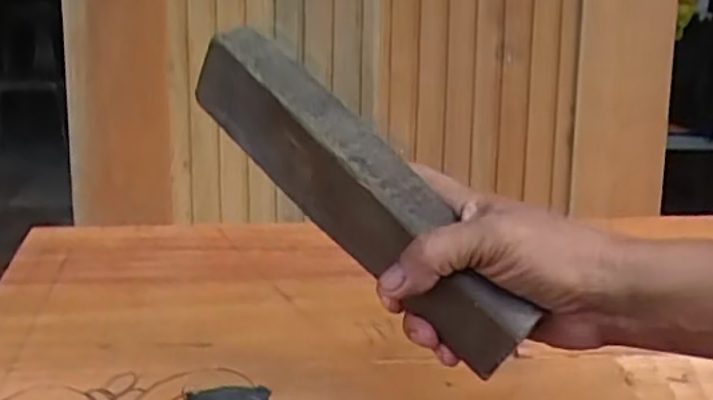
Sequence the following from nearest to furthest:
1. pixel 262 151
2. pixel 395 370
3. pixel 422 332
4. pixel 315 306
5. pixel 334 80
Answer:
pixel 422 332 → pixel 262 151 → pixel 395 370 → pixel 315 306 → pixel 334 80

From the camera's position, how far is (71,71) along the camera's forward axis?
1.06m

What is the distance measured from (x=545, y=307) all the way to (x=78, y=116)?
85.7 centimetres

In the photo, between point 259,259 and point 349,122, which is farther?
point 259,259

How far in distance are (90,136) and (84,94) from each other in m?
0.06

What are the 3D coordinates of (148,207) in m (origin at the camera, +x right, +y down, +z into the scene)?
(-0.310, 0.011, 1.121)

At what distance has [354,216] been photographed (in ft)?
1.41

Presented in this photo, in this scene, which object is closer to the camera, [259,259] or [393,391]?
[393,391]

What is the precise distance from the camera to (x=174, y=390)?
0.49m

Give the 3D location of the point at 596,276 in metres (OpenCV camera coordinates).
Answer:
(0.122, 0.039, 0.382)

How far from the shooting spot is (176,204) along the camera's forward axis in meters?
1.12

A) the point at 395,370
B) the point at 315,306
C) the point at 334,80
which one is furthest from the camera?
the point at 334,80

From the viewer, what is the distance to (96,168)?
1105mm

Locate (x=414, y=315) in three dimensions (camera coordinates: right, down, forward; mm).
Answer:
(33, 66, 427)

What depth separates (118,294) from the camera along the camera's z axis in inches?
22.74

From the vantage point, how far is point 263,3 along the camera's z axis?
1.07 meters

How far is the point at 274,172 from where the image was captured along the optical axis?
46.5 centimetres

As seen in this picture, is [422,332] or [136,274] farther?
[136,274]

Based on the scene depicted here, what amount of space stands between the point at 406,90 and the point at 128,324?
677 mm

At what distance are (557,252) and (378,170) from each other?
0.11 meters

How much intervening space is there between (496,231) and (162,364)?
0.26m

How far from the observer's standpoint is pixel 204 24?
105.0 cm

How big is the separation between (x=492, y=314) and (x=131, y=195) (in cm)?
83.4
